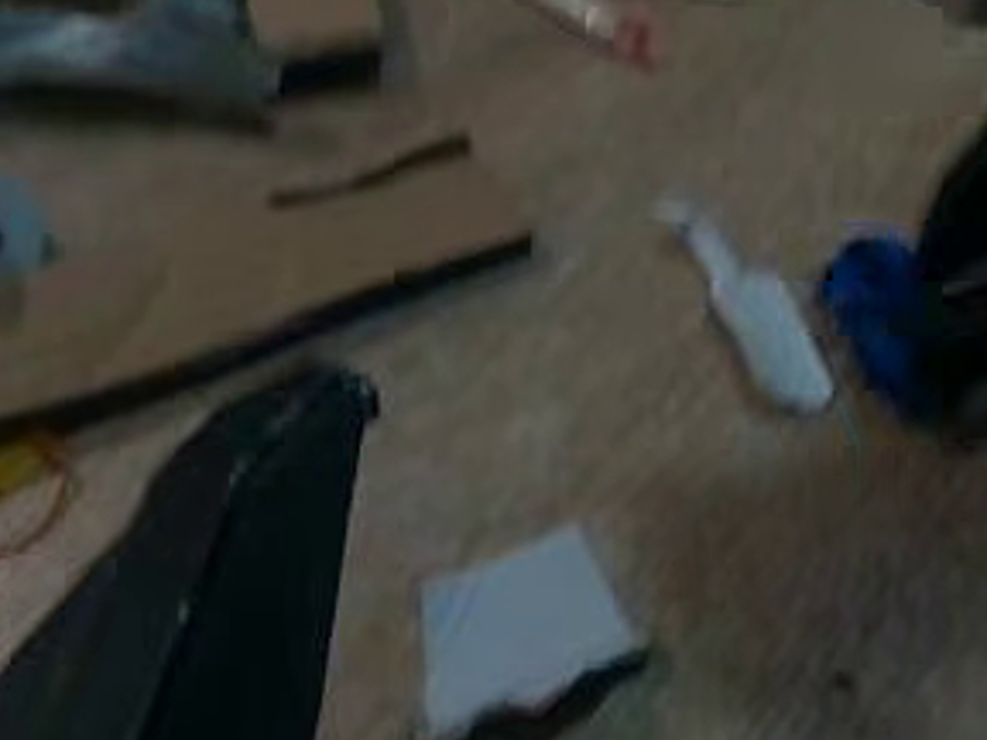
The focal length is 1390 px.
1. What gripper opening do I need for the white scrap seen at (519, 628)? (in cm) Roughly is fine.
about 4 cm
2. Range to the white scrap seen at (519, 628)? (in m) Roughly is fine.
about 0.25 m
